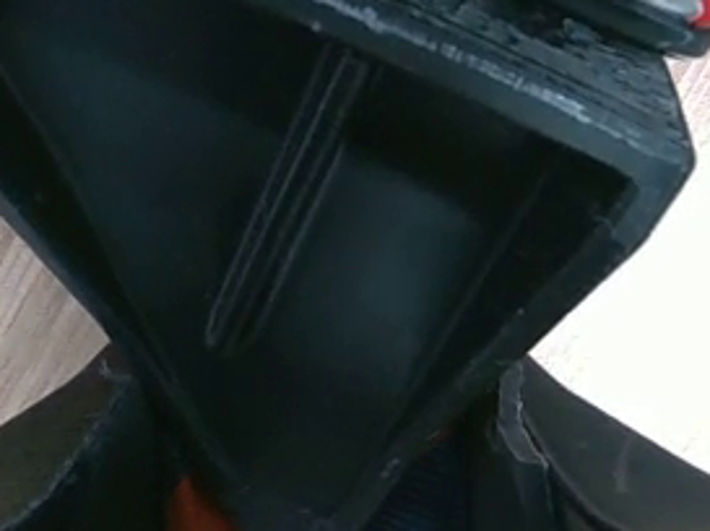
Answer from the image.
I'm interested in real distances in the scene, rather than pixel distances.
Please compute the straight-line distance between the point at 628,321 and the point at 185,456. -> They're about 7.0 cm apart.
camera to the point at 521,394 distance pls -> About 10.5 cm from the camera.
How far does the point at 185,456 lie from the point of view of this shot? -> Roughly 11.5 cm.
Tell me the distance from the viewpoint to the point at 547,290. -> Maybe 7.9 cm.
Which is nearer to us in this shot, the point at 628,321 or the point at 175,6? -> Going with the point at 175,6.
